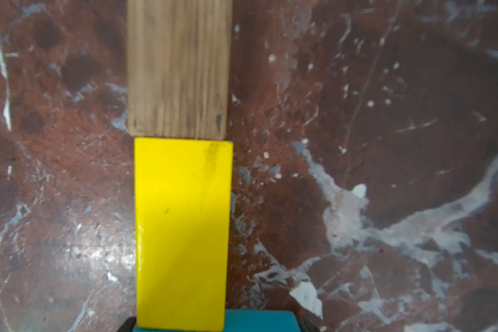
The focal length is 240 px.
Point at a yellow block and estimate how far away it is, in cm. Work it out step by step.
Position in the image: (182, 169)
Edges: (175, 329), (184, 139)
Span in the image = √((184 − 175)² + (329 − 139)²) = 190 px
Physical span ≈ 6.0 cm
Depth = focal length × physical span / span in the image = 240 × 6.0 / 190 = 7.6 cm
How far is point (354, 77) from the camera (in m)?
0.083
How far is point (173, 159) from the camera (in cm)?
7.4
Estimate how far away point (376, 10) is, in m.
0.079
